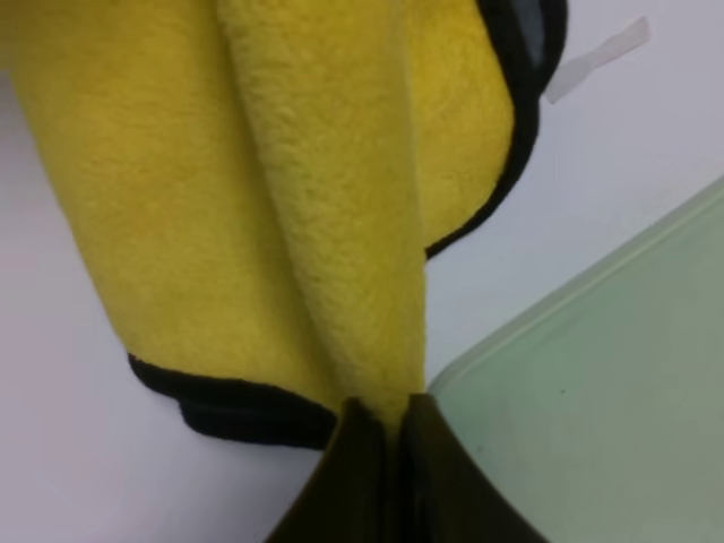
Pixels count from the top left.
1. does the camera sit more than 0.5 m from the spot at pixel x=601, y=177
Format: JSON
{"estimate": false}
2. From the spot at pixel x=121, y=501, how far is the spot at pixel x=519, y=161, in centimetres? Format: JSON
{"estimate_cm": 16.6}
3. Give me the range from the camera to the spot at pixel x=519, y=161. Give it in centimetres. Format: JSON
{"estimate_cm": 20.9}
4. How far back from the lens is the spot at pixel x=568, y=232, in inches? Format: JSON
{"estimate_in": 9.6}
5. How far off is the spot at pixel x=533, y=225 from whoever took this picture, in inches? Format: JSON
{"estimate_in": 9.4}
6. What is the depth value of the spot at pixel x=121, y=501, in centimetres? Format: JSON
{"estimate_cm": 22.5}
